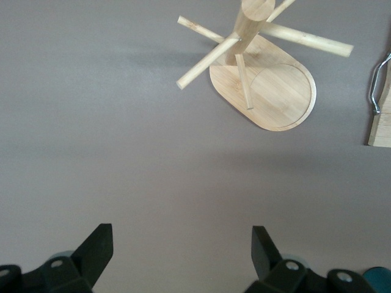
Is the camera closer to the spot at pixel (250, 40) than to the mug tree at (275, 92)? Return a boolean. true
So how far is the spot at pixel (104, 191) from the mug tree at (275, 92) in centimeters? No need to be exact. 42 centimetres
depth from camera for the spot at pixel (133, 209)
Use centimeters. No need to be exact. 54 centimetres
How far back from the lens is the spot at pixel (309, 232) in centimeters? No need to be exact. 53 centimetres
Compute the depth of the spot at pixel (104, 191) in camera coordinates. Use centimeters. No need to be exact. 53 centimetres
Depth of the spot at pixel (112, 70) from the viewer in centimeters? No need to be exact. 47 centimetres
